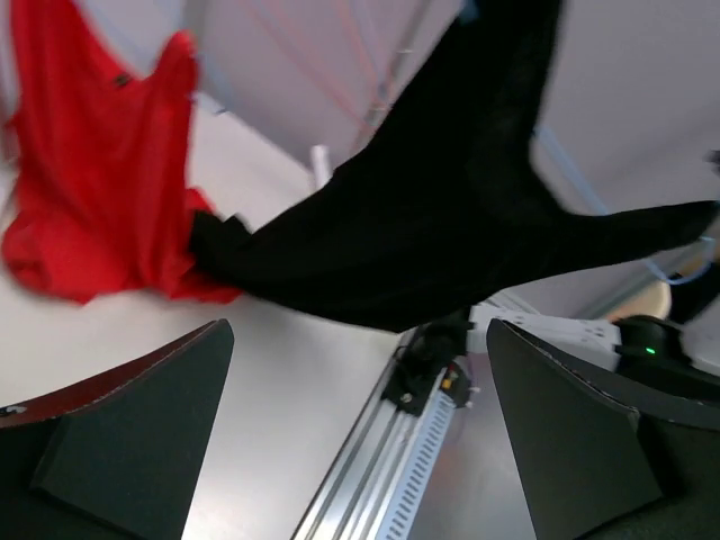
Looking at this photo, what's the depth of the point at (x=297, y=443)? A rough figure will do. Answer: Around 58 centimetres.
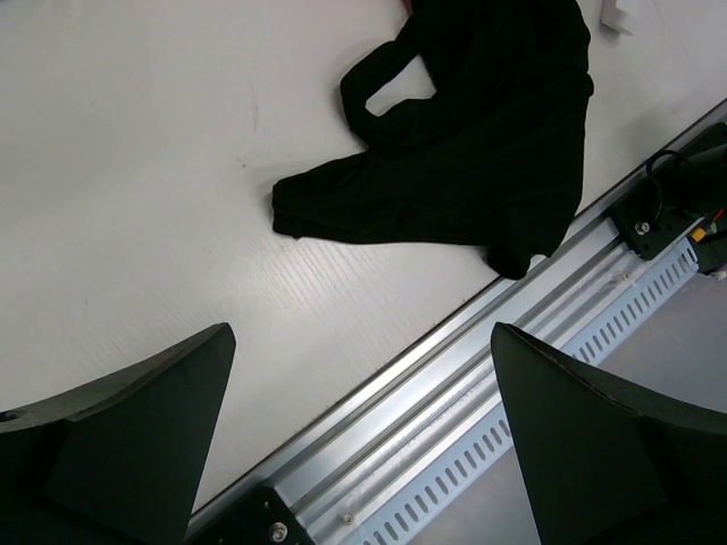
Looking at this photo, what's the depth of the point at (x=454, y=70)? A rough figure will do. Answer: Around 40 centimetres.
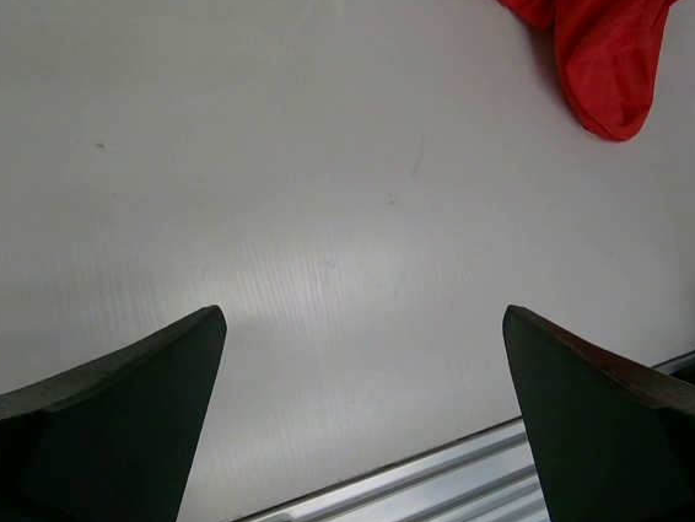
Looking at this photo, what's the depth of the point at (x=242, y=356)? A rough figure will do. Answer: Around 34 centimetres.
